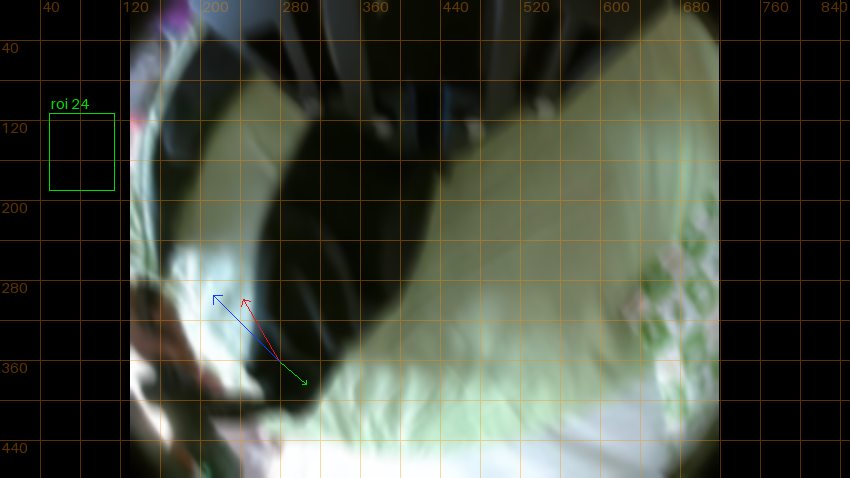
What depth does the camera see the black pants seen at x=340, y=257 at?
Approx. 14.5 cm
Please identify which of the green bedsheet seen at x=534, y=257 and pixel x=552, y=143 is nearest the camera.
Pixel x=552, y=143
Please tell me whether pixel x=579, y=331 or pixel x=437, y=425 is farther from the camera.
Pixel x=437, y=425
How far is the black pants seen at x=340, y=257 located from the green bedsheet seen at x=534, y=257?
Approx. 14.1 cm
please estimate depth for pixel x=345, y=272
Approx. 14.9 cm
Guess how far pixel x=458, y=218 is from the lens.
Approx. 15.6 cm
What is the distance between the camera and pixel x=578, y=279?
Approx. 15.9 cm
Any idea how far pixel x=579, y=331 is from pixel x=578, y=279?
Approx. 6.1 cm
